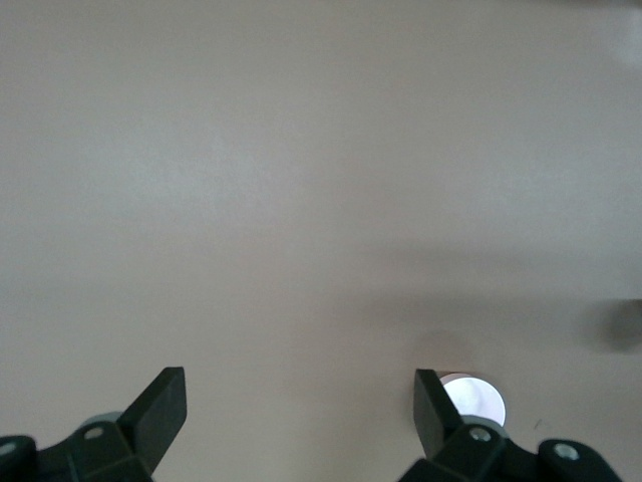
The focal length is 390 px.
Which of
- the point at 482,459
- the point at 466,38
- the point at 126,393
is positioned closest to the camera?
the point at 482,459

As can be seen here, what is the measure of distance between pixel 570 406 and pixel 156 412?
71.0 centimetres

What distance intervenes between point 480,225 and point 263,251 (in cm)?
34.2

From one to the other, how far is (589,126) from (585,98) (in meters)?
0.04

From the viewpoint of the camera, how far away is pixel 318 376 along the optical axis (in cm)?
62.2

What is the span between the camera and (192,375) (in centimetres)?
62.0

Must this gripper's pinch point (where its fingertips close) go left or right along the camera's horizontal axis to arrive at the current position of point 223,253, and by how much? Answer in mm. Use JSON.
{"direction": "left", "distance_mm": 147}

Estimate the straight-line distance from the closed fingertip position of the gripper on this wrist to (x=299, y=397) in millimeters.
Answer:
495

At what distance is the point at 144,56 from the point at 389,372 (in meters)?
0.62

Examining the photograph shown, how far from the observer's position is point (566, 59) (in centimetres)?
58.7

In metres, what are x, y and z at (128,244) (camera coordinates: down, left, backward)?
(-0.001, 0.305, -0.604)

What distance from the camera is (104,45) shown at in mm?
580

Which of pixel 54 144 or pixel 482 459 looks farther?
pixel 54 144

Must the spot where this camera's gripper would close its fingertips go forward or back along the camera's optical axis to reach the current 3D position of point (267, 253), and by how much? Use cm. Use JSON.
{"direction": "forward", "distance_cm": 44.2}

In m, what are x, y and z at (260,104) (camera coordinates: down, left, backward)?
(-0.213, 0.097, -0.589)

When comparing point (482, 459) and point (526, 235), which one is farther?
point (526, 235)

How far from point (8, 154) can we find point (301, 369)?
561 mm

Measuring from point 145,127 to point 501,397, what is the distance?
69.3 cm

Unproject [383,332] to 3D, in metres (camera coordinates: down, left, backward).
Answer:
(0.139, -0.095, -0.618)

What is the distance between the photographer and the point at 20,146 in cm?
59.0

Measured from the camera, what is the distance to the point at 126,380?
0.62 m

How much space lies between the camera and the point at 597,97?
0.59 metres

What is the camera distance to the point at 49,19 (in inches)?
22.70

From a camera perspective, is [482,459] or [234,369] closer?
[482,459]

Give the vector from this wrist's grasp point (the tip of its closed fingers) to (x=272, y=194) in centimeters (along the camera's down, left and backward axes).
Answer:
(-14.1, 6.9, -43.5)

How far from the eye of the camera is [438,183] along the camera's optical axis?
600 mm

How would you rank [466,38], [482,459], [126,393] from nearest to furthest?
[482,459] < [466,38] < [126,393]
